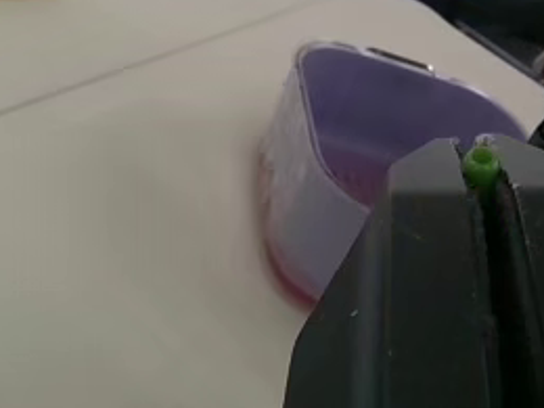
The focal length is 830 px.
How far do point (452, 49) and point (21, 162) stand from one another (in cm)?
43.8

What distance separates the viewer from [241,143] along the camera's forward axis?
0.472 m

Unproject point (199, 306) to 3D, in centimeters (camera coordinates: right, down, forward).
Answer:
(-3.0, 4.3, 37.2)

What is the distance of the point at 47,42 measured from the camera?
0.475m

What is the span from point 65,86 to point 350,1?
0.327 m

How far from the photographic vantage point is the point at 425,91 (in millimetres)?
482

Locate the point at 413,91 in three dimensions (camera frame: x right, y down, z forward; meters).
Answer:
(0.084, -0.067, 0.482)

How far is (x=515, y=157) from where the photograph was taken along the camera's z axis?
0.080 meters

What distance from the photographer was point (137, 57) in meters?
0.497

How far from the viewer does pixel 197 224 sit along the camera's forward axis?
0.411 m

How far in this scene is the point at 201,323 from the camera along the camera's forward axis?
36.4 centimetres

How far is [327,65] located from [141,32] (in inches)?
5.08

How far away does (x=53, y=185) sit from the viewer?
395mm

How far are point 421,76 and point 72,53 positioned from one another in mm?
199

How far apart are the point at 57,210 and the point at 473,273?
1.112 feet

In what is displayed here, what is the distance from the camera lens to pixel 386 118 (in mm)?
489

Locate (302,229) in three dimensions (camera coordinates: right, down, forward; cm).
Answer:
(1.4, 1.1, 37.0)

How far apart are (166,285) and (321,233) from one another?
71mm
